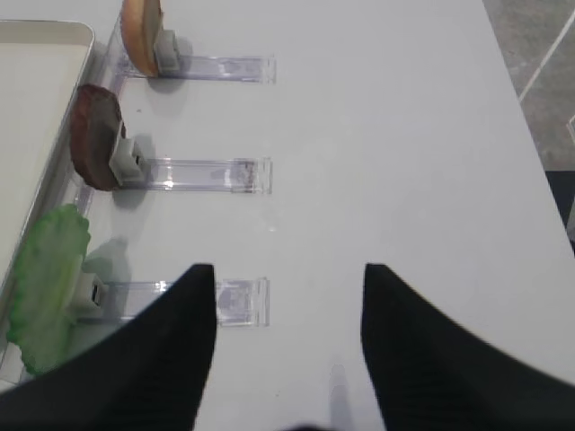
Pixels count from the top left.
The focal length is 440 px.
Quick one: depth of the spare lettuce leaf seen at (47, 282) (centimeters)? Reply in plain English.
The spare lettuce leaf seen at (47, 282) sits 28.4 cm from the camera.
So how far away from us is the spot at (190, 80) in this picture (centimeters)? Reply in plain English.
The estimated depth of the spot at (190, 80) from the camera is 49.1 cm.
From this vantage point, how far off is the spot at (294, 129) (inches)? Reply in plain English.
In this image, the depth of the spot at (294, 129) is roughly 18.1 in.
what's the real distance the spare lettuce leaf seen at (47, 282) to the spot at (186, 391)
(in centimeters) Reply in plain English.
The distance from the spare lettuce leaf seen at (47, 282) to the spot at (186, 391) is 23.5 cm.
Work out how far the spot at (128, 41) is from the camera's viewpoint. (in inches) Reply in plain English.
Relative to the camera, the spot at (128, 41) sits at a depth of 16.8 in.
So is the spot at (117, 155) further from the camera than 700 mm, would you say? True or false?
false
